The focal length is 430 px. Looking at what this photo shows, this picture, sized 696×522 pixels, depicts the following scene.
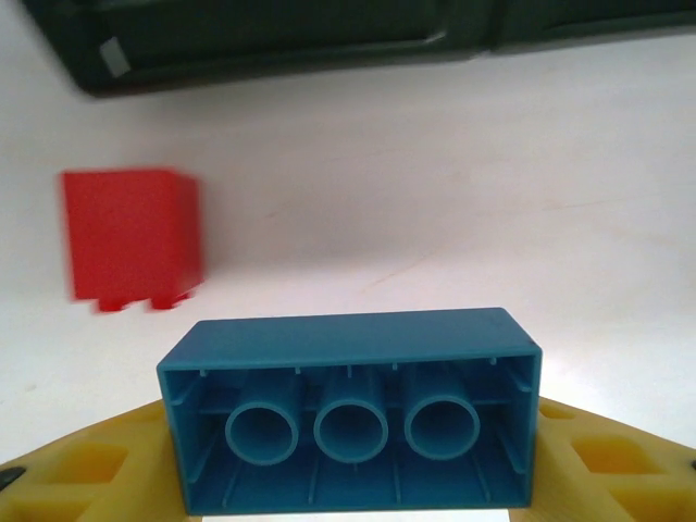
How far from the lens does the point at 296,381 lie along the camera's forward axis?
0.250 feet

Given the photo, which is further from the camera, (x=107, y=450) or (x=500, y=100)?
(x=500, y=100)

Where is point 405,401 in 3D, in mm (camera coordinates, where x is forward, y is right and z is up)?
(74, 10, -24)

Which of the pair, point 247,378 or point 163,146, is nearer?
point 247,378

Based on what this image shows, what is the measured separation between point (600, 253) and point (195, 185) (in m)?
0.156

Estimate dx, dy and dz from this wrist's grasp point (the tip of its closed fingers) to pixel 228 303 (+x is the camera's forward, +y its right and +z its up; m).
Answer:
(0.066, -0.046, 0.019)

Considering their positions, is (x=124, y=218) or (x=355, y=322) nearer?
(x=355, y=322)

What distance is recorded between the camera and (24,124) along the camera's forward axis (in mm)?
148

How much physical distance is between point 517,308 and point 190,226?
0.125 meters

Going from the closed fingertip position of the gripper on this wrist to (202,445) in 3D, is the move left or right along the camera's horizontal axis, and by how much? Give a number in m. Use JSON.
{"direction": "left", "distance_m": 0.029}

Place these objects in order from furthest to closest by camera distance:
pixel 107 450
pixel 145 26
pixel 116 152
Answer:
pixel 116 152, pixel 145 26, pixel 107 450

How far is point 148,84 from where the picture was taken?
0.122 meters

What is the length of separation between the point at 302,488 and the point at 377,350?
0.030 metres

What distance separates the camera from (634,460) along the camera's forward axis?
0.230 feet

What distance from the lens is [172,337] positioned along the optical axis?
15.9 centimetres

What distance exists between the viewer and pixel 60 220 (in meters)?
0.152

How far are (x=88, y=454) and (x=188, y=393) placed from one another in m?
0.020

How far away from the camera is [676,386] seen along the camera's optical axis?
0.176m

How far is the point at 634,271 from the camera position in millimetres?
169

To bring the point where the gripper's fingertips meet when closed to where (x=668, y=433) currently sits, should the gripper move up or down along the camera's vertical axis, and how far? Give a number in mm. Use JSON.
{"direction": "down", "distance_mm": 38}

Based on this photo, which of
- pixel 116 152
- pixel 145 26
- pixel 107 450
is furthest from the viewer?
pixel 116 152

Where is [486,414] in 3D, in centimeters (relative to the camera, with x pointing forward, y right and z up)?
(8.2, 2.7, -3.0)

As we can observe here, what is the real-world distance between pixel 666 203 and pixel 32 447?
262 millimetres

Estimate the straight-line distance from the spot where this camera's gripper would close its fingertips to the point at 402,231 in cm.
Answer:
8.4

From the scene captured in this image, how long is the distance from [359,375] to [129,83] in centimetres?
10.6

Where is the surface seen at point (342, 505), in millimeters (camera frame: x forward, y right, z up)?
(74, -1, -43)

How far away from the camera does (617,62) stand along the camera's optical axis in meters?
0.160
